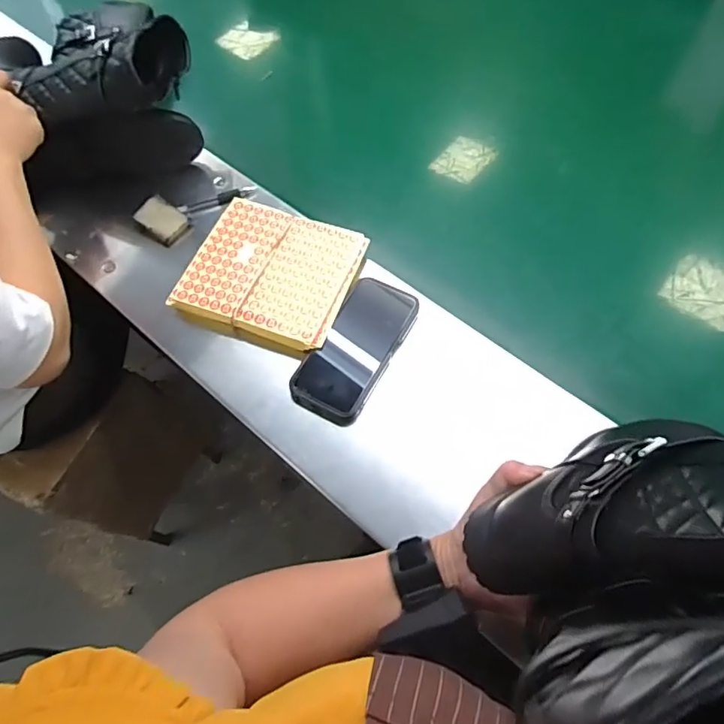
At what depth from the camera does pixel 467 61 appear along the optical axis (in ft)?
4.557

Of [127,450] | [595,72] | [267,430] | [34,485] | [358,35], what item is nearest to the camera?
[267,430]

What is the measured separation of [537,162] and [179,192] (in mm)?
924

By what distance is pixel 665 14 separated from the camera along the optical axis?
0.995m

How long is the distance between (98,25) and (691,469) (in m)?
0.969

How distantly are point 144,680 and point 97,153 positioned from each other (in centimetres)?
62.9

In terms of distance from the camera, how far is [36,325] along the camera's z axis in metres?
0.516

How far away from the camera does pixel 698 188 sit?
1.144 m

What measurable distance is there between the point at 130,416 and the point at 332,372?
505 mm

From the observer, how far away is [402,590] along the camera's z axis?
40.3cm

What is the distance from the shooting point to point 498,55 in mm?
1346

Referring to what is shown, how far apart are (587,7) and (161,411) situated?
1136 mm

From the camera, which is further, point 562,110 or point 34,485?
point 562,110

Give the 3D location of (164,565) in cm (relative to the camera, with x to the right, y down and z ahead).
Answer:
(-45.4, 46.9, 120.8)

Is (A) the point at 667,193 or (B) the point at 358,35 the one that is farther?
(B) the point at 358,35

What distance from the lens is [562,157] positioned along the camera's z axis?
4.016 ft

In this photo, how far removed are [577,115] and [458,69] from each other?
40.6 cm

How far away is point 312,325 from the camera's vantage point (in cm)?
56.9

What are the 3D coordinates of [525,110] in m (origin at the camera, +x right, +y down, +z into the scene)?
(0.400, -0.617, 1.285)

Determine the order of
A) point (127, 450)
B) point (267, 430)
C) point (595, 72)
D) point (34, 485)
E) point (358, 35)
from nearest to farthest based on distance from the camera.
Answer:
point (267, 430) < point (34, 485) < point (127, 450) < point (595, 72) < point (358, 35)

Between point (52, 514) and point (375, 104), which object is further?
point (375, 104)

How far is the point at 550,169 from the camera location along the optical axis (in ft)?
4.121

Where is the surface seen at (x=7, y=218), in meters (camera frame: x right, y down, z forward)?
(-0.379, -0.153, 0.563)
